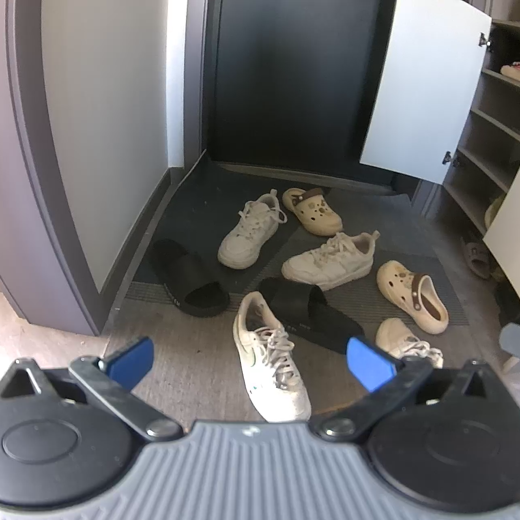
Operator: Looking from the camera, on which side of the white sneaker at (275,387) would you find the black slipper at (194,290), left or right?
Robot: left
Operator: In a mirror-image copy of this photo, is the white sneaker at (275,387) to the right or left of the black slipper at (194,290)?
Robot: left
